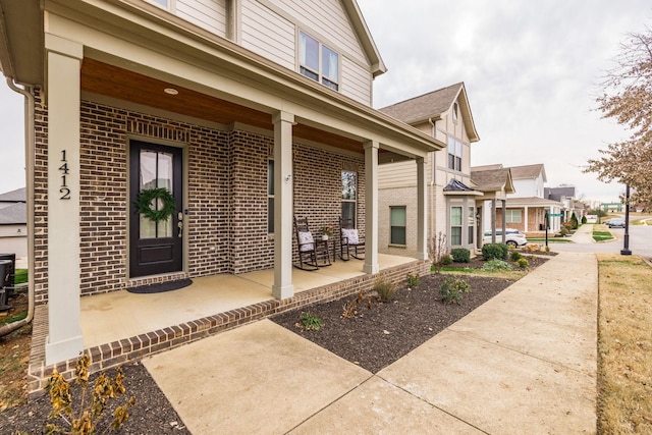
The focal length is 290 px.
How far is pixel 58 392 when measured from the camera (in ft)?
5.50

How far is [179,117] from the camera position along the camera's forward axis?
500cm

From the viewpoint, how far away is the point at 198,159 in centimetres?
527

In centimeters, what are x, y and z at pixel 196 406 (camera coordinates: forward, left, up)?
(217, 99, -144)

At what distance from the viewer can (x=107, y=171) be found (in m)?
4.32

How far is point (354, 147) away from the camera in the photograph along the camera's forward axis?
7543 mm

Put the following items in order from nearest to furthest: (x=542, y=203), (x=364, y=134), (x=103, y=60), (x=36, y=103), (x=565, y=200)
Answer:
1. (x=103, y=60)
2. (x=36, y=103)
3. (x=364, y=134)
4. (x=542, y=203)
5. (x=565, y=200)

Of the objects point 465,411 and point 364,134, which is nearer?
point 465,411

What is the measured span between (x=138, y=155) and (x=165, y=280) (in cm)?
217

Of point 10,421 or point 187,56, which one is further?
point 187,56

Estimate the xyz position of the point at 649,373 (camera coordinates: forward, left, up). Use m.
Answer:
(2.85, -3.23, -1.56)

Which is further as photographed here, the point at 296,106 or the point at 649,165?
the point at 649,165

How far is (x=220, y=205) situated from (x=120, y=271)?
1.95 metres

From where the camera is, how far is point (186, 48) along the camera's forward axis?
9.87ft

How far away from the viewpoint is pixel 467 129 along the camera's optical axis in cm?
1246

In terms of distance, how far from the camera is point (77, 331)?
2521 mm

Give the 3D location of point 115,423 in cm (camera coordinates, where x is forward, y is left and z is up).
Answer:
(173, 127, -124)

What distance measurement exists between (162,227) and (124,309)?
68.1 inches

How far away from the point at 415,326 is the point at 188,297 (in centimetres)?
323

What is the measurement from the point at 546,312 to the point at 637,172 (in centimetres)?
639

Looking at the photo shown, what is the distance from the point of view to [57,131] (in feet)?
7.88

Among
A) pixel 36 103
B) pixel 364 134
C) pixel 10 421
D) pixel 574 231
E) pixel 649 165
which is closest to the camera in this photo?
pixel 10 421

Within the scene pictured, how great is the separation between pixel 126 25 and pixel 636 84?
12.2m
